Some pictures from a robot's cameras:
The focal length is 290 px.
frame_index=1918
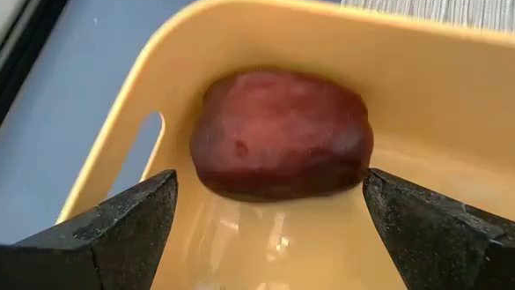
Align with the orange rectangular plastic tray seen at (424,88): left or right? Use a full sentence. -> Relative to the end effector, the orange rectangular plastic tray seen at (424,88) falls on the right.
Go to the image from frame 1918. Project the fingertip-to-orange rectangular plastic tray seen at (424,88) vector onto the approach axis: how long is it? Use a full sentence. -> Only counting the approach direction, the orange rectangular plastic tray seen at (424,88) is forward of the fingertip plane by 1.1 cm.
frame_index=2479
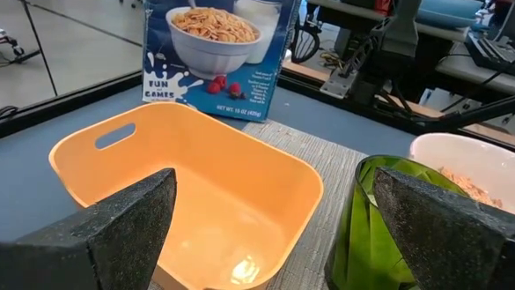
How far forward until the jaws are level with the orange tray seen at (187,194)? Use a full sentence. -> Along the gripper's pointing direction, the orange tray seen at (187,194) lies ahead of the fingertips by 16.7 cm.
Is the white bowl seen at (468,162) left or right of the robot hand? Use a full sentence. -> Horizontally, the white bowl seen at (468,162) is offset from the gripper to the right.
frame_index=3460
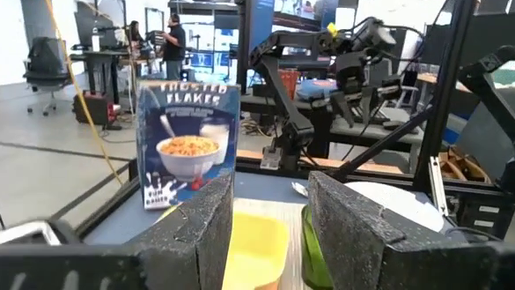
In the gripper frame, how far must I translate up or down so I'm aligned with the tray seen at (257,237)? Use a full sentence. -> In the wrist camera image, the vertical offset of the tray seen at (257,237) from the gripper's pointing line is 27.1 cm down.
